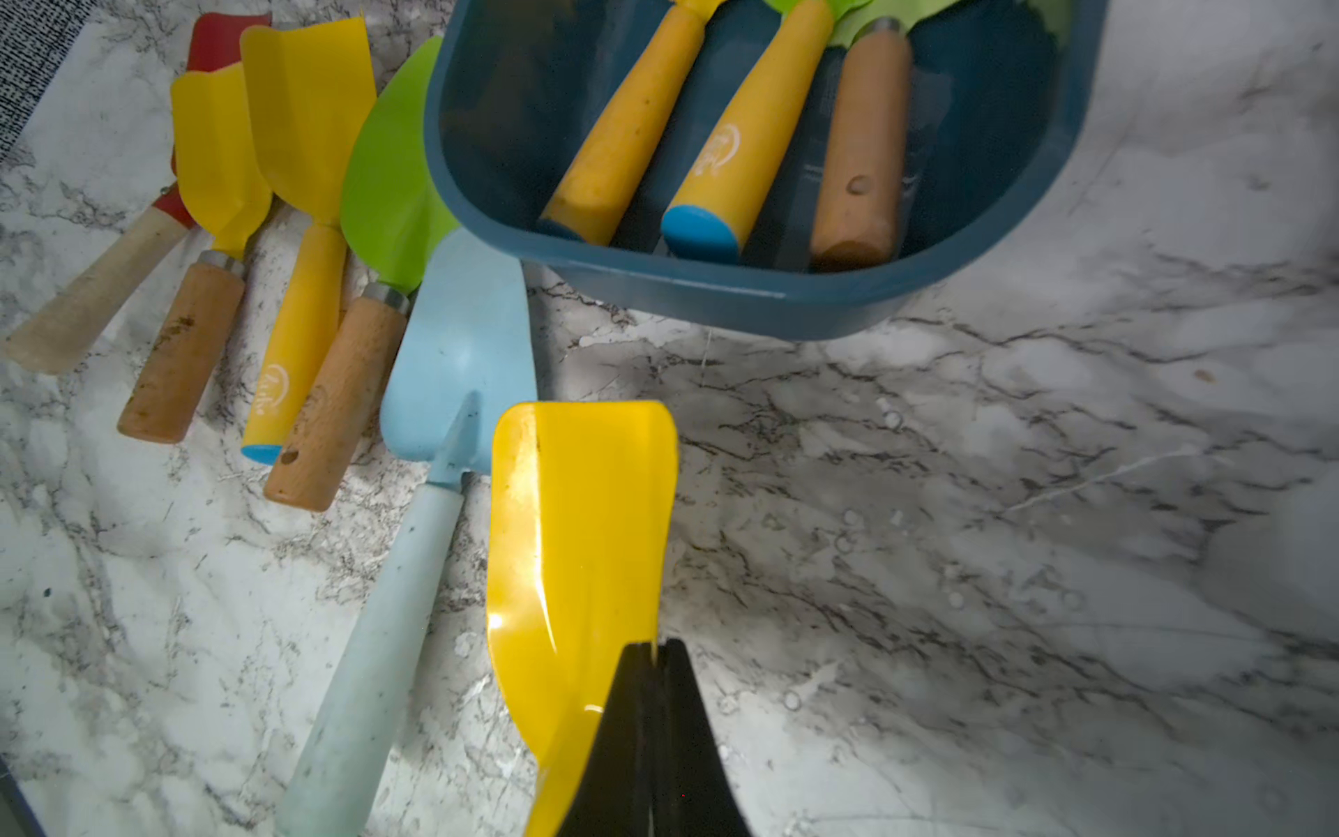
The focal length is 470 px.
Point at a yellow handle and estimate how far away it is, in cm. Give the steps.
Position in the image: (309, 312)
Opposite edges: (261, 462), (338, 229)
Size in the image = sqrt((338 - 261)^2 + (462 - 229)^2) = 245 px
Real size: about 10.5 cm
Distance = focal length * real size / size in the image = 470 * 10.5 / 245 = 20.1 cm
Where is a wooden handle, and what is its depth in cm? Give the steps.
Position in the image: (853, 239)
Opposite edges: (828, 145), (904, 156)
Size in the image = sqrt((904 - 828)^2 + (156 - 145)^2) = 77 px
Real size: about 2.2 cm
Distance = focal length * real size / size in the image = 470 * 2.2 / 77 = 13.4 cm
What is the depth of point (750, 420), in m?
0.164
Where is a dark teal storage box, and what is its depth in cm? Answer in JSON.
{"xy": [537, 59], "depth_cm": 17.4}
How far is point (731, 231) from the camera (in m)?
0.136
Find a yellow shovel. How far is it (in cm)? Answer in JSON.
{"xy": [309, 68], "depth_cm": 23.3}
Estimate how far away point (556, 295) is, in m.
0.196
